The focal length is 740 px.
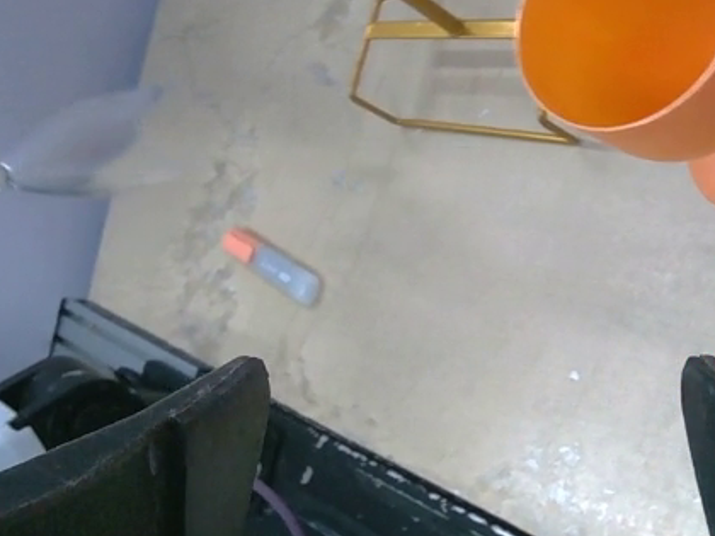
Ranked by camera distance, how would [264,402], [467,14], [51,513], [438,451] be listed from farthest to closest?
[467,14]
[438,451]
[264,402]
[51,513]

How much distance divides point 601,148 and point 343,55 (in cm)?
25.1

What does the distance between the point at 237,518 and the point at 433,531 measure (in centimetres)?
35.4

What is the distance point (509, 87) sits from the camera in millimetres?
471

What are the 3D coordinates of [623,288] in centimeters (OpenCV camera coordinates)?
(14.8, 1.1, 39.4)

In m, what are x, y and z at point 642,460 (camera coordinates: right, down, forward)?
(0.152, 0.103, 0.372)

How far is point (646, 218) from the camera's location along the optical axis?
39.0cm

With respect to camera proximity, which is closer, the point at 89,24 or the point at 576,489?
the point at 576,489

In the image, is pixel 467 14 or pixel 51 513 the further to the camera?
pixel 467 14

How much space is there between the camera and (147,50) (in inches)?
32.87

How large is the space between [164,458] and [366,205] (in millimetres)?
451

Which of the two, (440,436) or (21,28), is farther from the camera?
(21,28)

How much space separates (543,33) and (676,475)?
23.4 cm

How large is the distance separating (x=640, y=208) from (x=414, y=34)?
181mm

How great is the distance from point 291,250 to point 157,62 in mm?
312

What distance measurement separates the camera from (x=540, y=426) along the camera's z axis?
420 mm

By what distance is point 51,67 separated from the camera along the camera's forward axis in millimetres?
788

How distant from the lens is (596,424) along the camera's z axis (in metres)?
0.394

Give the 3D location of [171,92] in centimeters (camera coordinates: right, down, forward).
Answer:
(-17.7, -17.0, 76.7)

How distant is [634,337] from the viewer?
1.264ft

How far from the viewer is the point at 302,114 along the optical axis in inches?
24.27

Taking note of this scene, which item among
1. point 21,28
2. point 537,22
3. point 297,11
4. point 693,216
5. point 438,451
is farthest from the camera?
point 21,28

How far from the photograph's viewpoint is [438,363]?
48.1 centimetres
